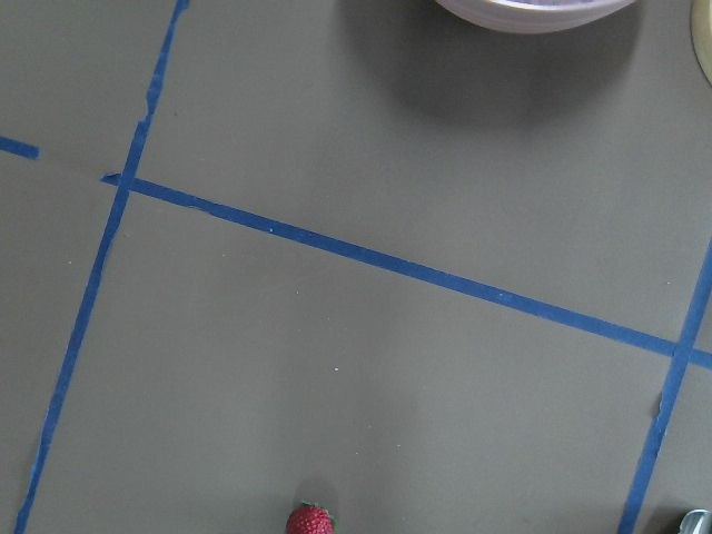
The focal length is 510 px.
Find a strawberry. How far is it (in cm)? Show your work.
Position in the image: (309, 517)
Edge pixels: (289, 517), (332, 517)
Size in the image = 332 - 289 = 43 px
Physical size: about 2.8 cm
Depth = focal length * physical size / size in the image = 510 * 2.8 / 43 = 33.2 cm
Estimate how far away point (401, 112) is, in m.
0.353
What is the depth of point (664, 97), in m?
0.337
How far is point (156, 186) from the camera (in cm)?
36.8
